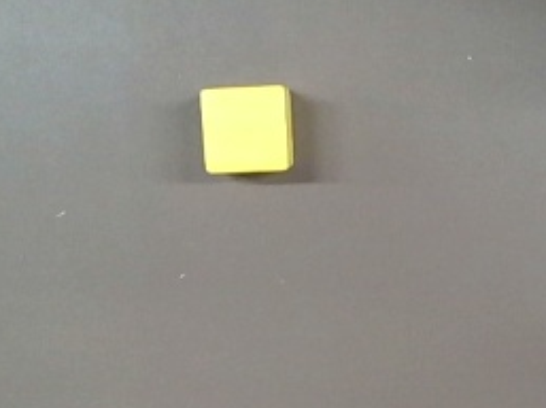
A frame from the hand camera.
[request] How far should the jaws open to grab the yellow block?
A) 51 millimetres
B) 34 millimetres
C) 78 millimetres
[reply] A
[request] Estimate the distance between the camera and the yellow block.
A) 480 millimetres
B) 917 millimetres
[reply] A
